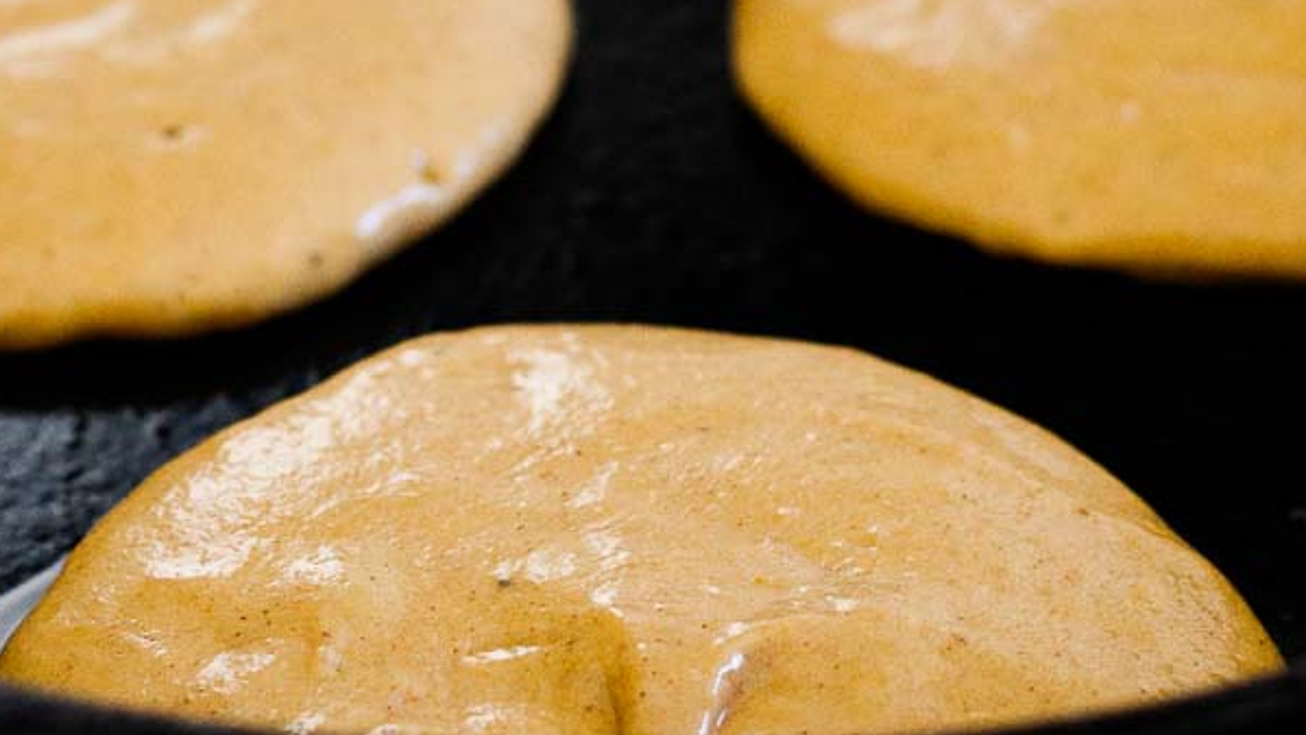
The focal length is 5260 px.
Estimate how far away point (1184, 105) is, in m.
0.585
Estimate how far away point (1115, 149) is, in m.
0.582
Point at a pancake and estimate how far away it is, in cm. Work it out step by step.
Position in the image: (635, 561)
Opposite edges: (70, 561), (1248, 609)
Apparent size = sqrt((1248 - 70)^2 + (609 - 561)^2) = 1179 px
True size ≈ 11.5 cm
Depth = focal length * true size / apparent size = 5260 * 11.5 / 1179 = 51.3 cm
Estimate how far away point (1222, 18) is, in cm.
59.7
